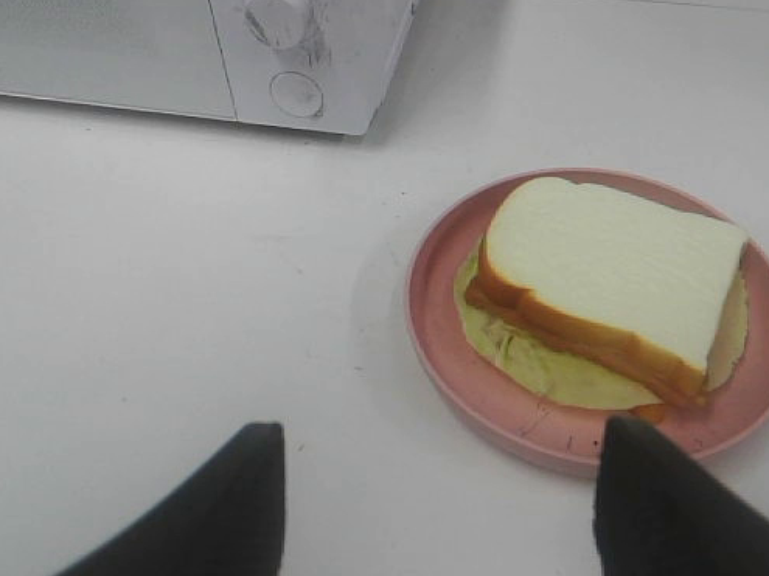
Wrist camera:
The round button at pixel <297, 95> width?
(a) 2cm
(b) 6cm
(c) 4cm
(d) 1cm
(c)
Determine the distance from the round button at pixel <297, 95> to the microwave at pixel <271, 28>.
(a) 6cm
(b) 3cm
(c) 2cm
(a)
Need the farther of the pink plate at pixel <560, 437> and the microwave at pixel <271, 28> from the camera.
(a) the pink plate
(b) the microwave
(b)
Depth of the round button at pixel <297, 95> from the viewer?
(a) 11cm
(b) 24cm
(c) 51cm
(c)
